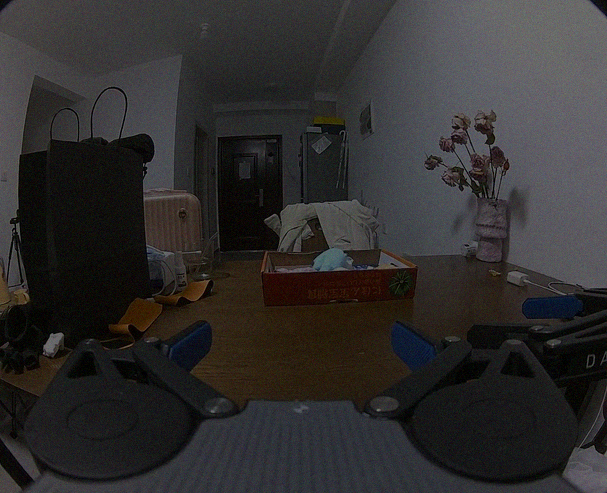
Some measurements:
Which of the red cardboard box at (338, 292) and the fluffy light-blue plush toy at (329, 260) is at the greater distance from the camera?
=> The fluffy light-blue plush toy.
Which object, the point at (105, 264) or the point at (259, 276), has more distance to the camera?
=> The point at (259, 276).
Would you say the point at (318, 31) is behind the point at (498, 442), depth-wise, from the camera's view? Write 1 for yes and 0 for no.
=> 1
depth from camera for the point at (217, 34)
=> 2.171 m.
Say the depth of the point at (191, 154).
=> 3.412 m.
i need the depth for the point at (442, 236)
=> 1.419 m.
